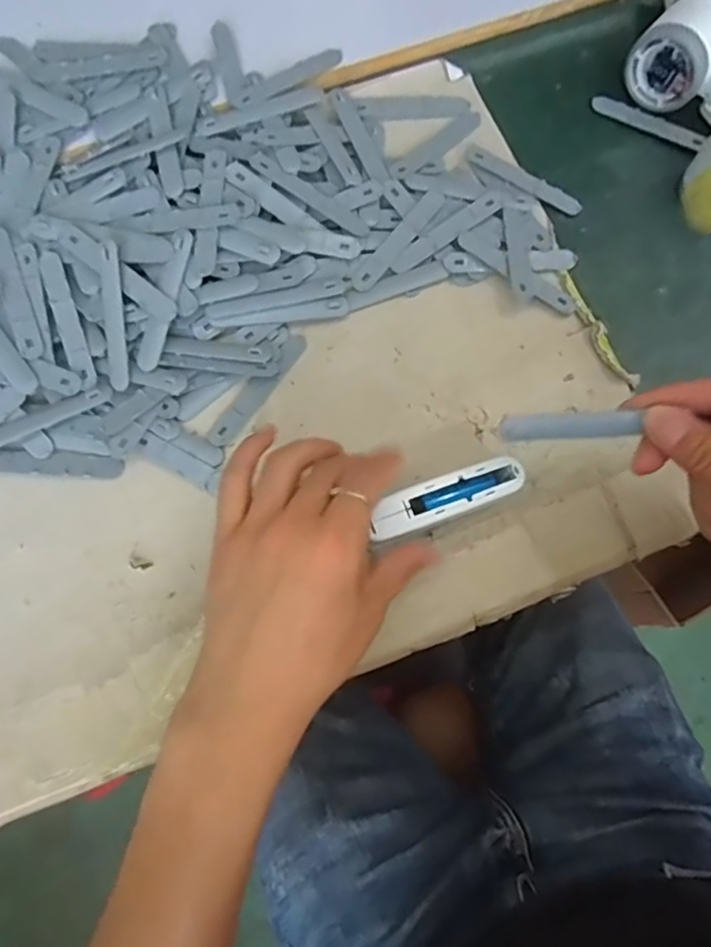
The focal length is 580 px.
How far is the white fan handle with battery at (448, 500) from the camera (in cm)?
34.2
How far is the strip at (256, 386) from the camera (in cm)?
38.6
